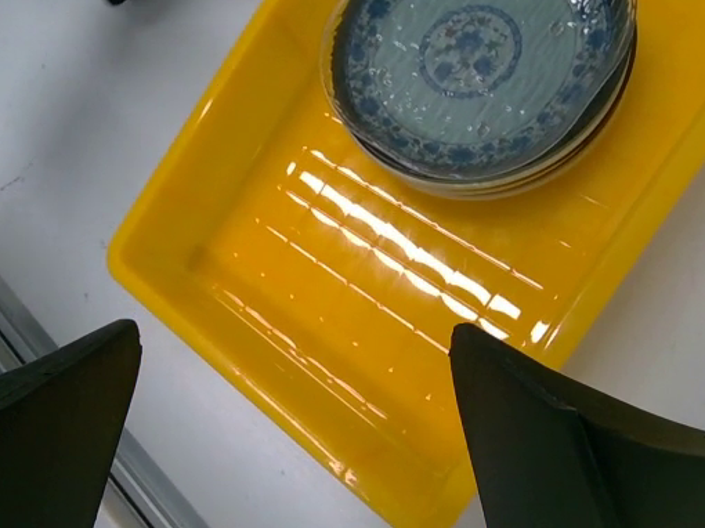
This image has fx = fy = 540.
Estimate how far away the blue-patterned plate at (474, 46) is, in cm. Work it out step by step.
Actual size: about 14.7 cm
Edges: (331, 60), (622, 60)
Apparent size = 622 - 331 = 291 px
Distance from the camera = focal length * actual size / apparent size = 540 * 14.7 / 291 = 27.3 cm
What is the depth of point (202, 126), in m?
0.324
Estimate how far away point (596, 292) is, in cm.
22.7
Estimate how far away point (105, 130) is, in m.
0.435
